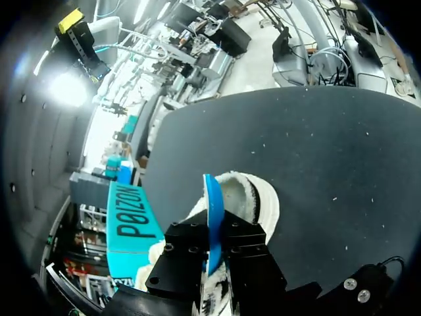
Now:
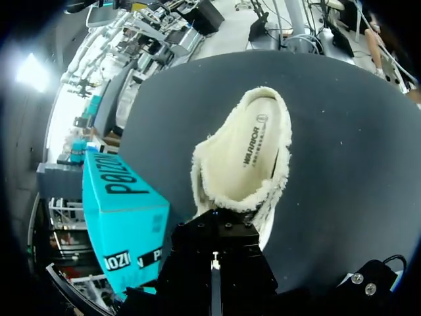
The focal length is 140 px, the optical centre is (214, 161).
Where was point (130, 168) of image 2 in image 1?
[148, 204]
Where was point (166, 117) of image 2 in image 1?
[176, 167]
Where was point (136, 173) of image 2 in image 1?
[151, 211]
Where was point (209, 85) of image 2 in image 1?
[211, 141]
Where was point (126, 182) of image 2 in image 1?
[138, 223]
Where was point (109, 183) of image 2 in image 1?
[121, 223]
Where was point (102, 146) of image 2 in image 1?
[135, 168]
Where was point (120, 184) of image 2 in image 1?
[131, 226]
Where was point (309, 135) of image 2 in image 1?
[304, 232]
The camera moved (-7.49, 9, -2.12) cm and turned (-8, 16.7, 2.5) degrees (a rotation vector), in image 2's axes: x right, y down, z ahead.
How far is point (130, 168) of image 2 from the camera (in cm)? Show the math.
In image 1: (148, 204)
Lens distortion: too large to triangulate
Depth by eye ≈ 39.5 cm
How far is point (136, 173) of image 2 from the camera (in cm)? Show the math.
In image 1: (151, 211)
Lens distortion: too large to triangulate
Depth by eye ≈ 38.0 cm
